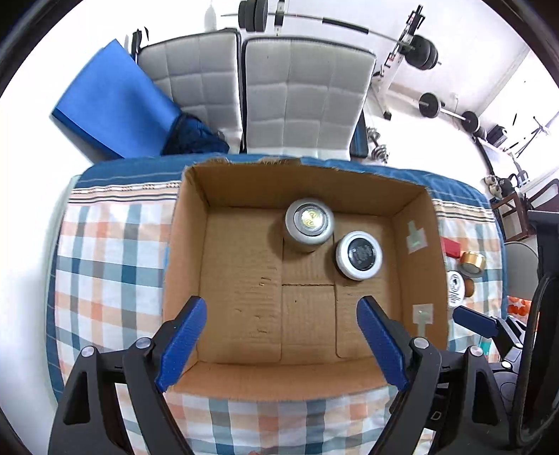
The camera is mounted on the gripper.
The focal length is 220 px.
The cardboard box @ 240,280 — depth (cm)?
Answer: Roughly 30.3 centimeters.
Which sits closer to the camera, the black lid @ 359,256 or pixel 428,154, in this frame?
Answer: The black lid @ 359,256 is in front.
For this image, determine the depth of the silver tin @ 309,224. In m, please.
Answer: I'd estimate 0.288 meters.
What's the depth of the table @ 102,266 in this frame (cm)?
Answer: The camera is 28.4 centimeters from the table @ 102,266.
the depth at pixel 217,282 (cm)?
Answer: Depth: 29.9 centimeters.
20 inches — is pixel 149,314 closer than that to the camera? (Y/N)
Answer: Y.
